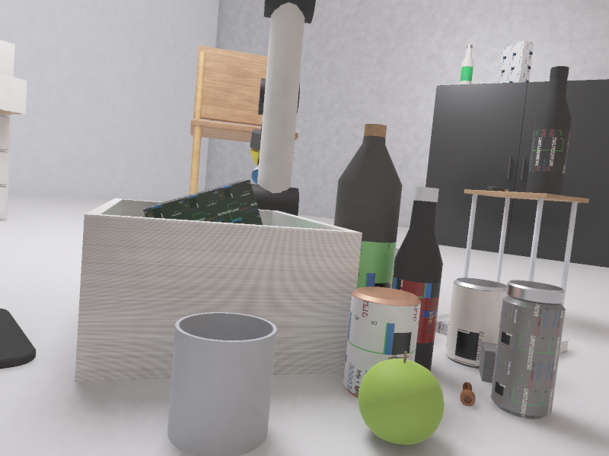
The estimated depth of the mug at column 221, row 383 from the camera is 36.4 centimetres.
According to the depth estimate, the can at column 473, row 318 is 62.5 centimetres from the camera.
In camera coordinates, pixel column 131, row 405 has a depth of 44.1 centimetres.
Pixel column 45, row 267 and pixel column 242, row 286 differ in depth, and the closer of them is pixel column 242, row 286.
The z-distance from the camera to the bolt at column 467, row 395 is 50.6 centimetres.
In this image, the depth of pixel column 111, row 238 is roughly 47.7 centimetres.
